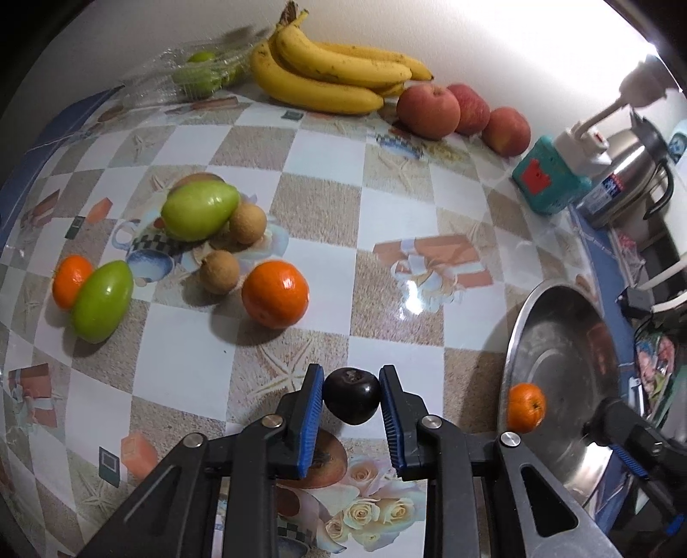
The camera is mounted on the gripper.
[request] How far from the camera would you say the dark plum at (352, 400) is? Measure in inches. Return JSON.
[reply] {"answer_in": 4.4}
[request] How far from the camera would you say the teal box at (550, 180) is? Measure in inches. Return JSON.
[reply] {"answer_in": 9.0}
[request] How far from the camera would you say point (402, 295) is? Measure in inches. Return JSON.
[reply] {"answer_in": 7.1}
